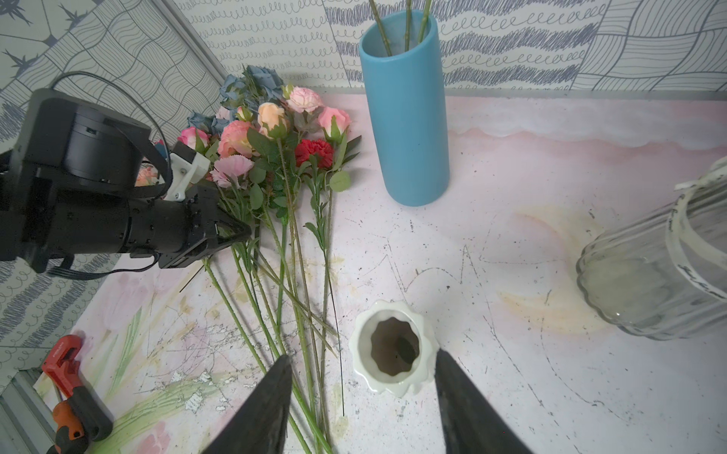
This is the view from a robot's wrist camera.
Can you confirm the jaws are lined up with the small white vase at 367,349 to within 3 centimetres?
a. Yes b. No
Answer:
b.
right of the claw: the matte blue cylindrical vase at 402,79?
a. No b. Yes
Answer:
b.
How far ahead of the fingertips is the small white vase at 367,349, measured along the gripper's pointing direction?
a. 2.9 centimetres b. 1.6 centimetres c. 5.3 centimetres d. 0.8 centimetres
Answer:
c.
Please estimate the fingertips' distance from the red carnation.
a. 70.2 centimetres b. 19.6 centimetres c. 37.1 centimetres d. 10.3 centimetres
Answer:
c.
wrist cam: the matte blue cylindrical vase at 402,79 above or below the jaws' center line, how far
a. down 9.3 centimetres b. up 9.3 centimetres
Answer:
b.
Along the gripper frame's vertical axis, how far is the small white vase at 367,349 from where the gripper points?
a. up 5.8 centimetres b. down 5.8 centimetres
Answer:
b.
